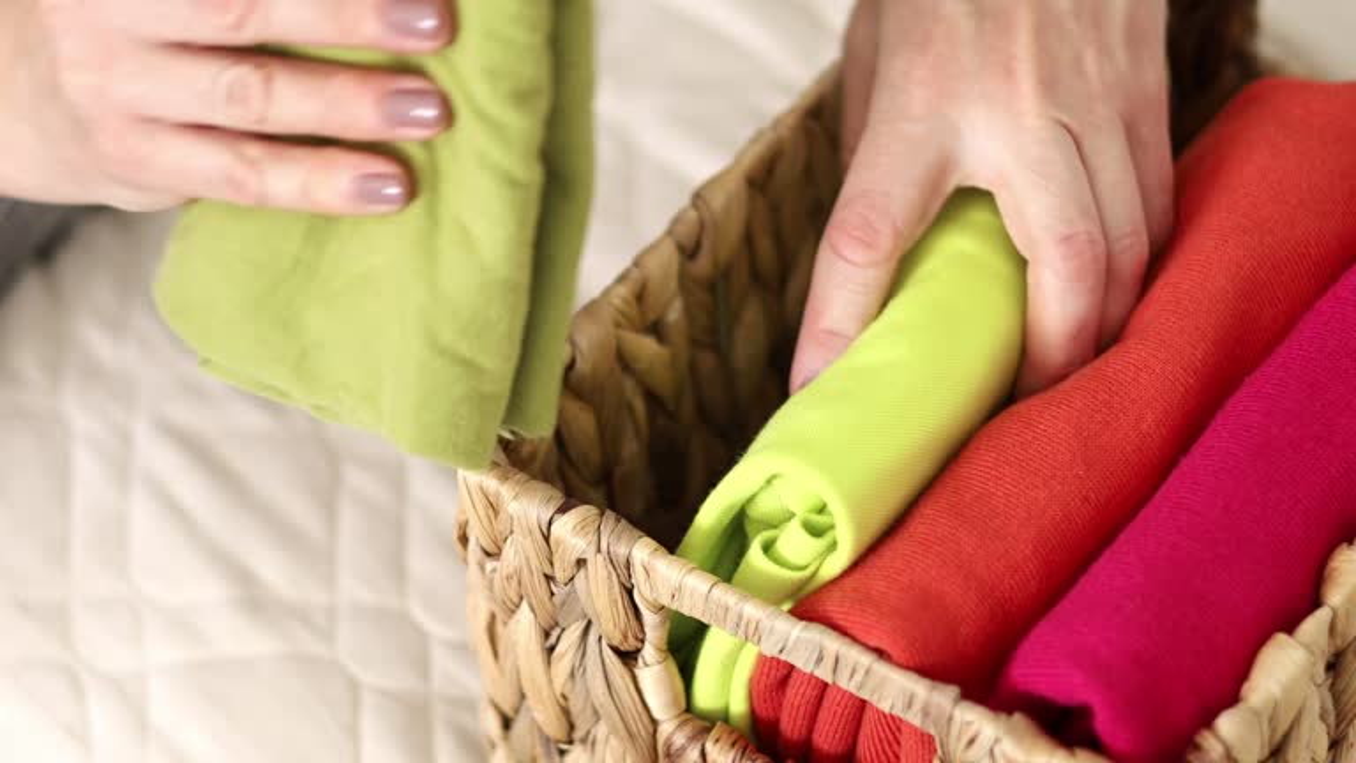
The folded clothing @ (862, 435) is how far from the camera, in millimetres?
572
